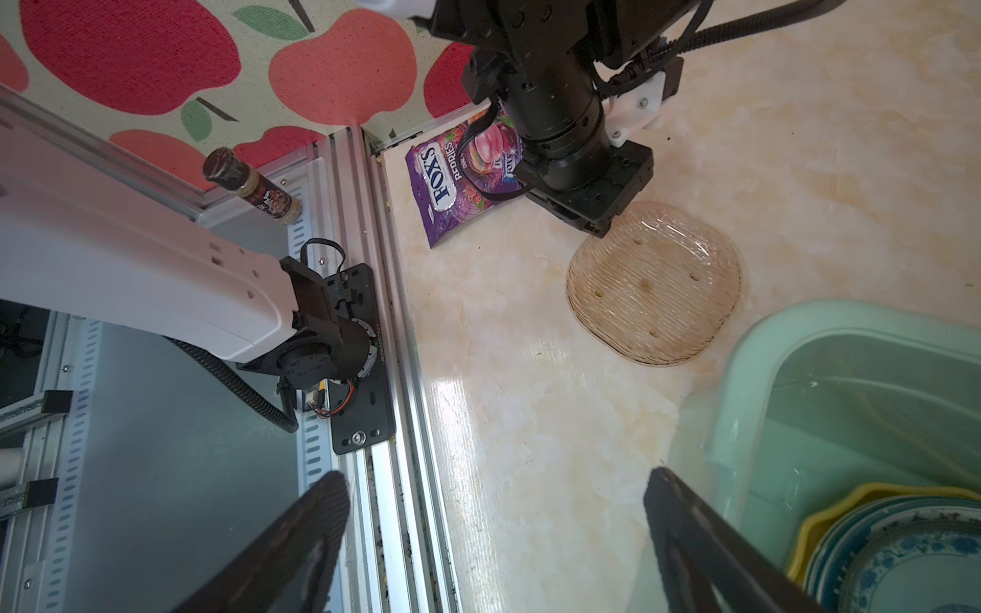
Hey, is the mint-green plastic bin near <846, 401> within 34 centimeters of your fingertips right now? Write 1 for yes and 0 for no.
1
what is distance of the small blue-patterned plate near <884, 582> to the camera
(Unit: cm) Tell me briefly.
It's 22.2 centimeters away.
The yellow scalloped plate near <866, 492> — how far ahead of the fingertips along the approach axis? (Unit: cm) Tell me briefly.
Still 9.1 centimeters.
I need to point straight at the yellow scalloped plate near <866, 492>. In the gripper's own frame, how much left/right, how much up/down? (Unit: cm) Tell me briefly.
It's 26.3 centimeters right and 13.9 centimeters down.
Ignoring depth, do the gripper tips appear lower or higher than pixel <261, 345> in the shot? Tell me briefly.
In the shot, the gripper tips appear lower than pixel <261, 345>.
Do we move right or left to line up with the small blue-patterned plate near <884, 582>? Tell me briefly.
From what I can see, right.
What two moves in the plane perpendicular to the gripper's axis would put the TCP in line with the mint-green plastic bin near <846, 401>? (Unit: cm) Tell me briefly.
Shift 20.4 centimeters right and 5.4 centimeters down.
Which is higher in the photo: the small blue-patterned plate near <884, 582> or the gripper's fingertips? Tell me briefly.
The gripper's fingertips are higher in the photo.
